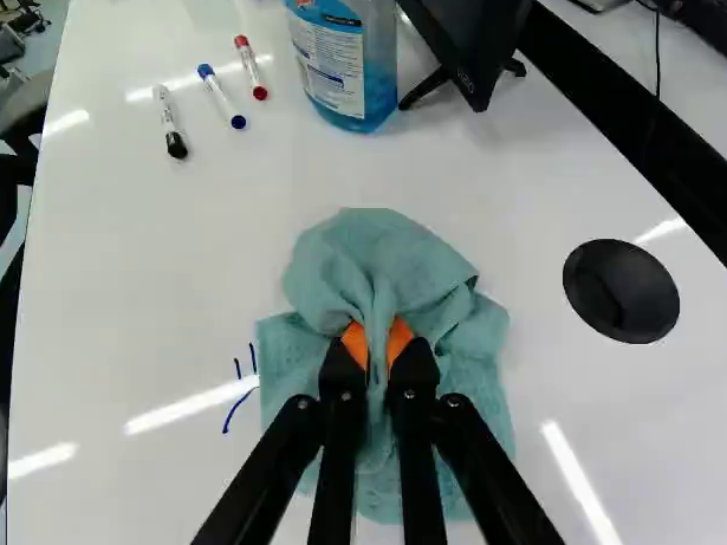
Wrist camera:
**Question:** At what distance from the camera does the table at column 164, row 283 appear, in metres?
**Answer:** 0.258 metres or so.

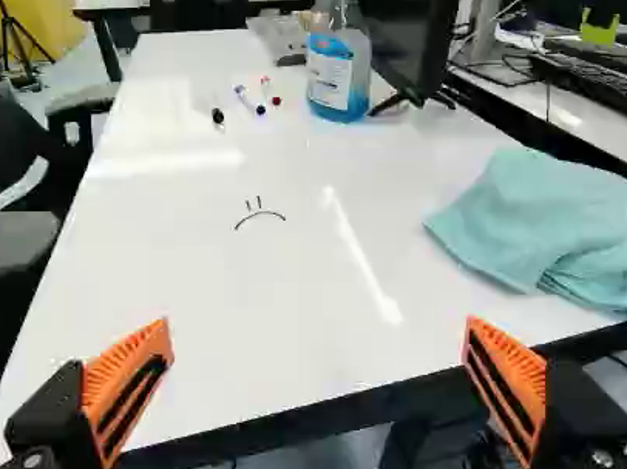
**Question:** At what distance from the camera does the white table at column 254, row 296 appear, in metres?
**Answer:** 0.305 metres or so.

